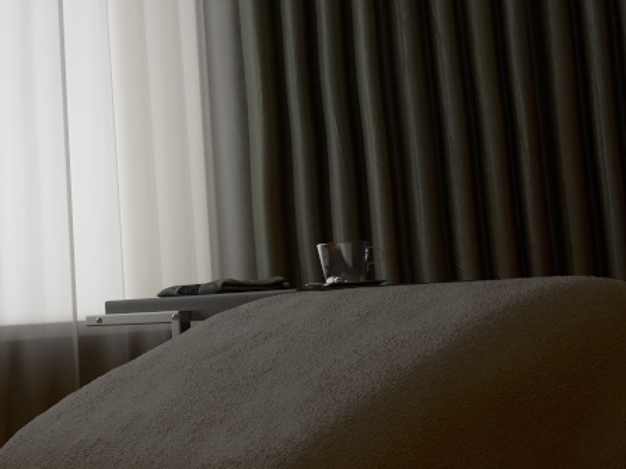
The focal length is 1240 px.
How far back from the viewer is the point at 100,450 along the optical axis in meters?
1.35

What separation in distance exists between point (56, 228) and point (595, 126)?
1.38m

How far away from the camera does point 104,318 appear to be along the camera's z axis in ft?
7.65

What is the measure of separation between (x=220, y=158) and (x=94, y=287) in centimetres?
49

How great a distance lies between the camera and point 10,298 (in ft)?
9.58

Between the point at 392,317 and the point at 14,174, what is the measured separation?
176cm

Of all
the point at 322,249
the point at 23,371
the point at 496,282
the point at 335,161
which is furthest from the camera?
the point at 335,161

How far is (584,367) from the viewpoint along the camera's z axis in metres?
1.30

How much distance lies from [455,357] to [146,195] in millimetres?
1988

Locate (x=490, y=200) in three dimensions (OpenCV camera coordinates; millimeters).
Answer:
(443, -89, 3197)

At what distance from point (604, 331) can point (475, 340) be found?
0.16m

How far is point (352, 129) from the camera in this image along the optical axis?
3.24m

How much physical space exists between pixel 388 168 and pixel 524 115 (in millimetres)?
367

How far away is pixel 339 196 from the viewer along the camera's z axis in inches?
126

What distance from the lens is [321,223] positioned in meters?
3.26

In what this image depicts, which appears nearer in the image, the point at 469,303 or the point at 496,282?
the point at 469,303

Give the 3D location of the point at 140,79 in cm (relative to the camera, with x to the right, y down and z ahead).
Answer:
(-44, -40, 315)

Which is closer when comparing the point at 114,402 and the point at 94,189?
the point at 114,402

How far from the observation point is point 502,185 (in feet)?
10.5

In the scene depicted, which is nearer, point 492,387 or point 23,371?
point 492,387

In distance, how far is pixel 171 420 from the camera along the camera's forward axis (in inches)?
52.4

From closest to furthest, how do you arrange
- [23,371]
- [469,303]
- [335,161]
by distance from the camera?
[469,303], [23,371], [335,161]

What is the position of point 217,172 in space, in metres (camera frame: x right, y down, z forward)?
(-0.25, -0.16, 3.26)
